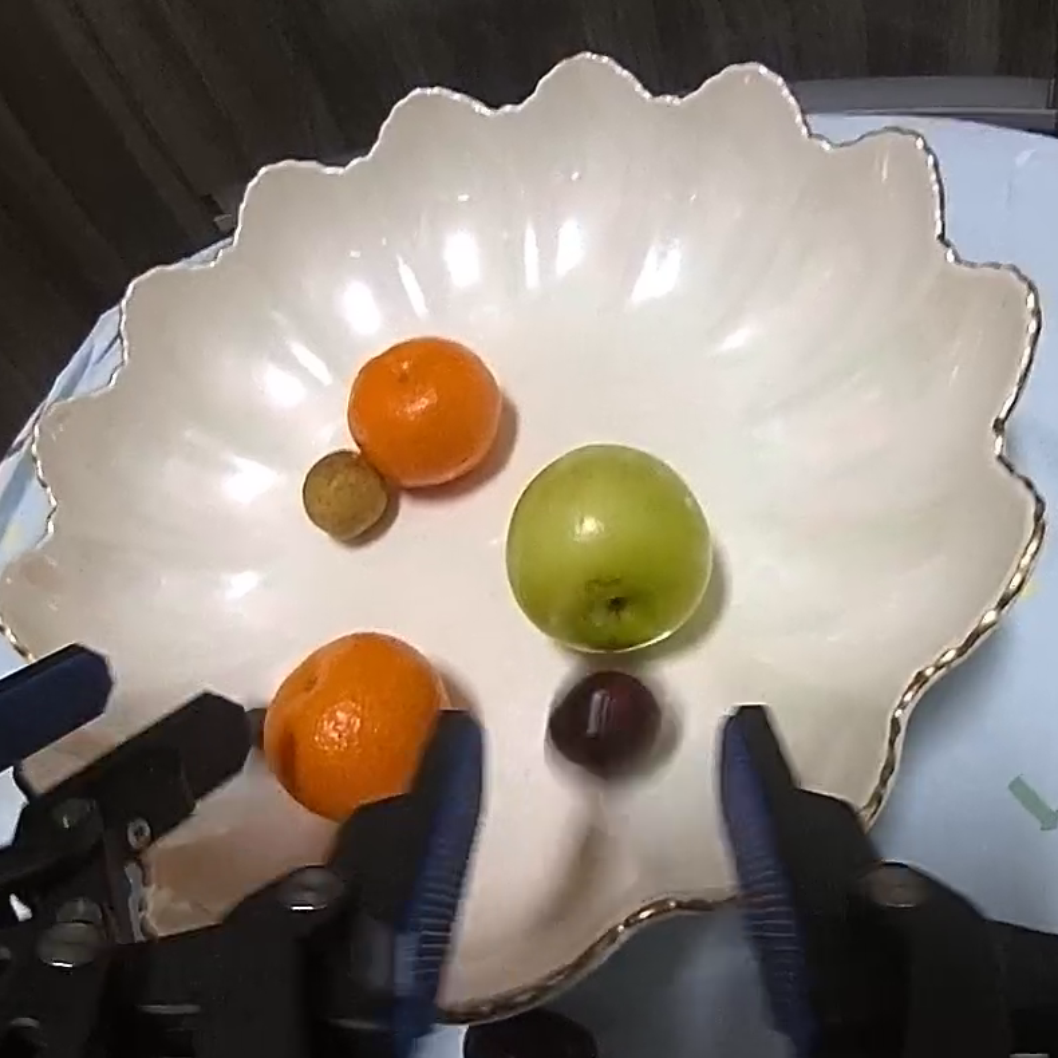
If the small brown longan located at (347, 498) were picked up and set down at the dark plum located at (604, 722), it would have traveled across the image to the right.
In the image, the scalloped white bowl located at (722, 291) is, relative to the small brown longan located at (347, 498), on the right.
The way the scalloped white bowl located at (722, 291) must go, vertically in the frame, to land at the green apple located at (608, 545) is down.
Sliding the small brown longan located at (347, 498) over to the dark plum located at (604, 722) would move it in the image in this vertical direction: down.
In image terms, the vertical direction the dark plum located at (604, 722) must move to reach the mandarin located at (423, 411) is up.
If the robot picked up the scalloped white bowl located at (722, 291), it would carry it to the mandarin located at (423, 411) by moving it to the left in the frame.
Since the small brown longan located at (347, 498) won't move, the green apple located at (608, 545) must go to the left in the image to meet it.
